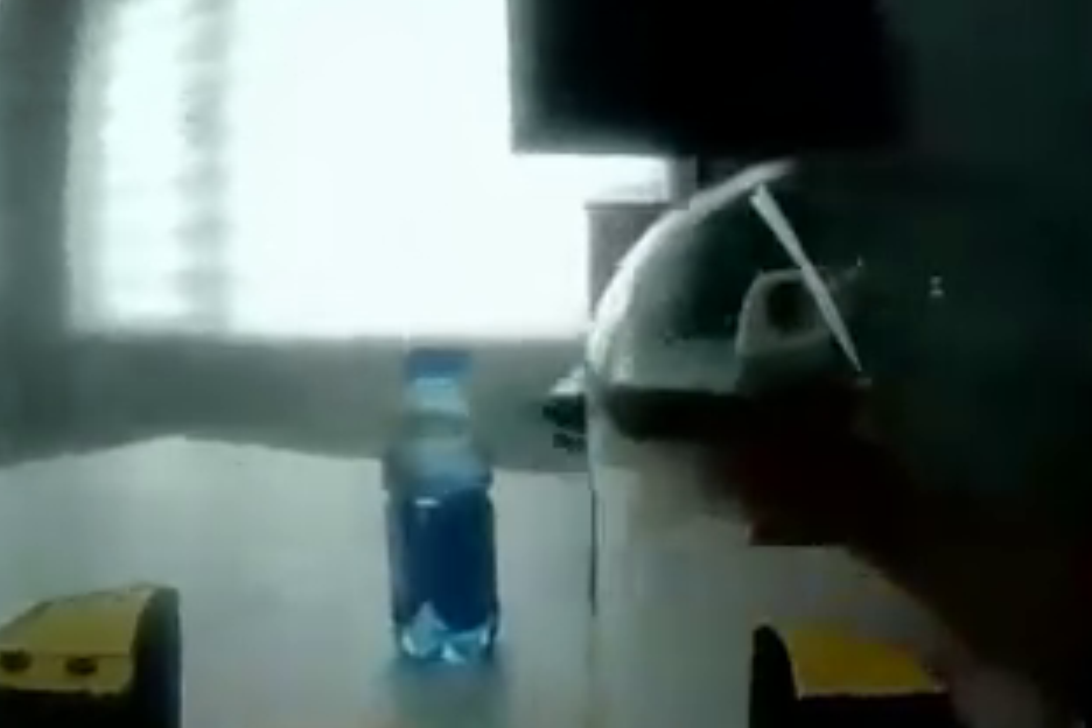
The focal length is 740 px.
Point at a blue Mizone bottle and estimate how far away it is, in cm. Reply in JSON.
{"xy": [442, 519], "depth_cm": 44.1}
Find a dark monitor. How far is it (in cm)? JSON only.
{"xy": [694, 36], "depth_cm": 101.8}
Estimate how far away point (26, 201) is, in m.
2.131
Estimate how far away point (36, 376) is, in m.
2.103
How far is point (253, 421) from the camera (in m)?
1.774
